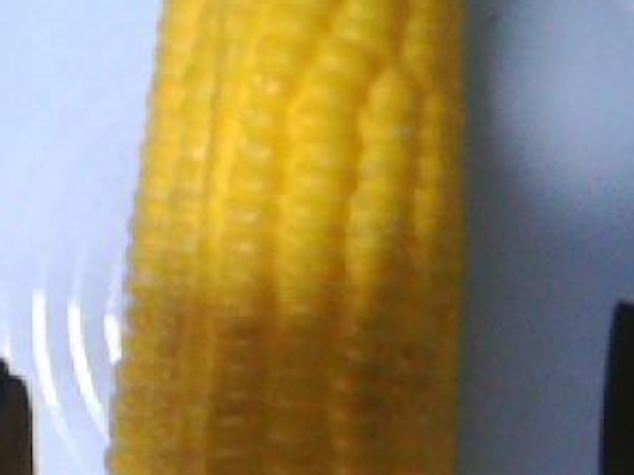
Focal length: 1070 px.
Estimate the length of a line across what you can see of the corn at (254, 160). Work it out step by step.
Real span: about 4.2 cm
Endpoints: (143, 151), (459, 179)
Span in pixels = sqrt((459 - 143)^2 + (179 - 151)^2) = 317 px
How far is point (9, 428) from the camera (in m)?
0.11
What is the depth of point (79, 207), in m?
0.19
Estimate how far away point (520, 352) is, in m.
0.17
